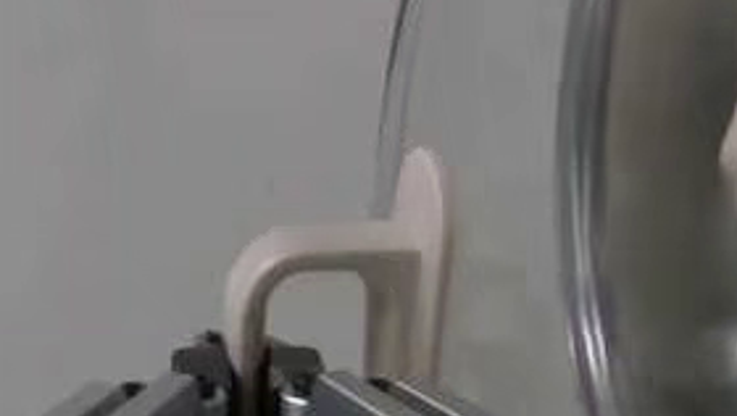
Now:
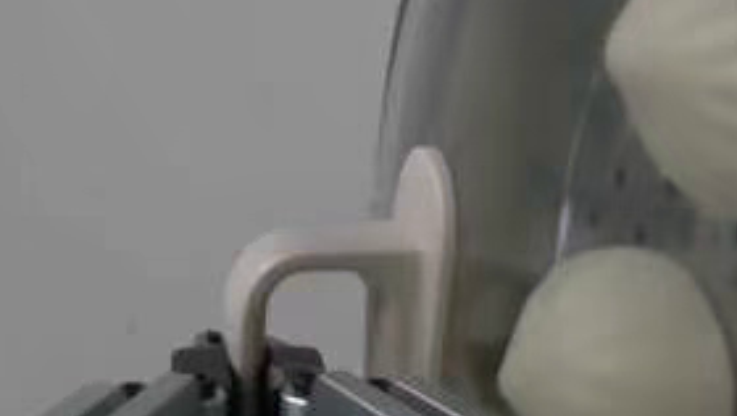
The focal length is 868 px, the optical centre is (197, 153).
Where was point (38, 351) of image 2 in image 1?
[174, 206]
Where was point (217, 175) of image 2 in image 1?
[362, 30]
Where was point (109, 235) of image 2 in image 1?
[250, 90]
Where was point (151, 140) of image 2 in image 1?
out of view
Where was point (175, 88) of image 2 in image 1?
out of view
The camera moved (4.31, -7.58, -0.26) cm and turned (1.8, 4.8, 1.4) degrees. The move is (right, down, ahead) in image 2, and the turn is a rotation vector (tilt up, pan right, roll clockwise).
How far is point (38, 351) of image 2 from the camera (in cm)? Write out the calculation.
Same point in image 1: (174, 206)
Lens distortion: small
Without the rotation = (174, 206) rotated by (-1.8, -4.8, -1.4) degrees = (102, 235)
Shift in y = 235 - 351 = -116 px
Pixels from centre = 235 - 153 = 82 px
Depth = (focal length * move down - pixels from centre * move ahead) / shift = (868 * (-7.58) - 82 * (-0.26)) / (-116) = (-6579.44 - (-21.32)) / (-116) = -6558.12 / (-116) = 56.5 cm
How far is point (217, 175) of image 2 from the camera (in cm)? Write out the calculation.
Same point in image 1: (362, 30)
Lens distortion: small
Without the rotation = (362, 30) rotated by (-1.8, -4.8, -1.4) degrees = (285, 56)
Shift in y = 56 - 175 = -119 px
Pixels from centre = 56 - 153 = -97 px
Depth = (focal length * move down - pixels from centre * move ahead) / shift = (868 * (-7.58) - (-97) * (-0.26)) / (-119) = (-6579.44 - 25.22) / (-119) = -6604.66 / (-119) = 55.5 cm
